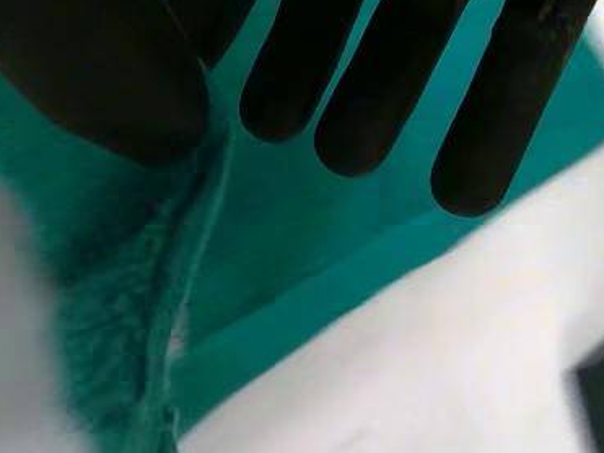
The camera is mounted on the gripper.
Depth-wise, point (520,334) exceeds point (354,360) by 0.047 meters.
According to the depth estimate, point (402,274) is 0.264 meters from the camera.
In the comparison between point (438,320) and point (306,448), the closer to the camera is point (306,448).
